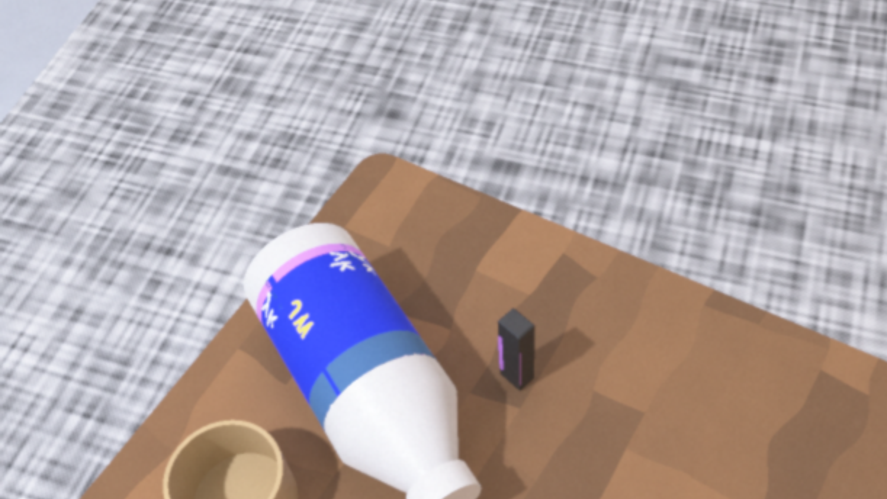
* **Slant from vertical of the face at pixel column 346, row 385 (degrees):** 63°
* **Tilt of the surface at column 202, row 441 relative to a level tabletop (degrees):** 88°
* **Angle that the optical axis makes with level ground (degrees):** 53°
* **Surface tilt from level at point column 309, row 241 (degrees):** 14°
